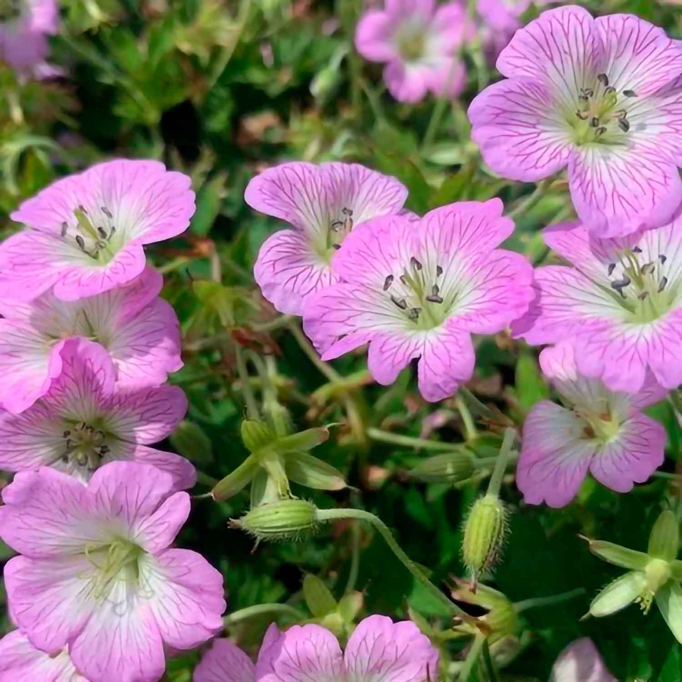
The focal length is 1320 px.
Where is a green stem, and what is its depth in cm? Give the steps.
Location: (396, 551)
Opposite edges: (332, 508), (470, 618)
Size in pixels = √((470 - 332)² + (618 - 508)²) = 176 px
Actual size ≈ 2.3 cm
Distance = focal length × actual size / size in pixels = 1320 × 2.3 / 176 = 17.2 cm
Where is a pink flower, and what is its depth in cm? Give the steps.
Location: (422, 293)
Opposite edges: (313, 342), (518, 254)
Size in pixels = √((518 - 313)² + (342 - 254)²) = 223 px
Actual size ≈ 3.0 cm
Distance = focal length × actual size / size in pixels = 1320 × 3.0 / 223 = 17.8 cm
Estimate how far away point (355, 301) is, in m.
0.176
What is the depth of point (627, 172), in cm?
17.8
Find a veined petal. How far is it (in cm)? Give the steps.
Location: (553, 455)
Opposite edges: (549, 505), (557, 406)
Size in pixels = √((557 - 549)² + (505 - 406)²) = 99 px
Actual size ≈ 1.4 cm
Distance = focal length × actual size / size in pixels = 1320 × 1.4 / 99 = 18.7 cm
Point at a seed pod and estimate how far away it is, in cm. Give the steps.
Location: (279, 520)
Opposite edges: (231, 525), (316, 516)
Size in pixels = √((316 - 231)² + (525 - 516)²) = 85 px
Actual size ≈ 1.1 cm
Distance = focal length × actual size / size in pixels = 1320 × 1.1 / 85 = 17.1 cm
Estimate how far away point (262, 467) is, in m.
0.182
